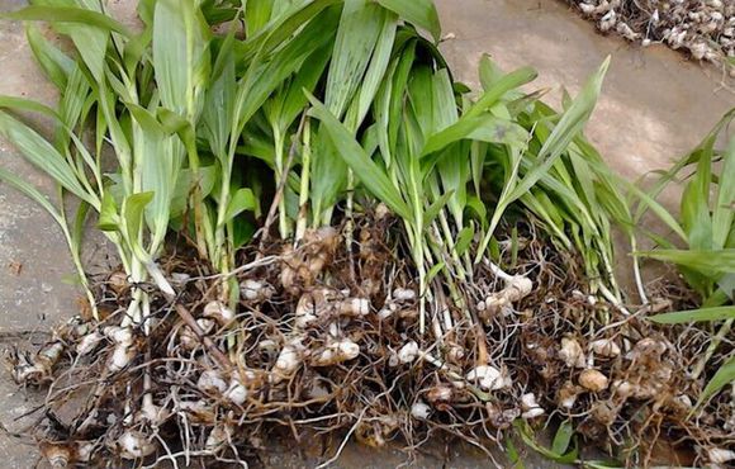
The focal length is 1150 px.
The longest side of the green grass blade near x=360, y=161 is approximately 13.2 centimeters.
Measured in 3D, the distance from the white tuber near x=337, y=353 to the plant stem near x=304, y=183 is 17.0 centimeters.
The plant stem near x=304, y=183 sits 99.3 centimeters from the camera.
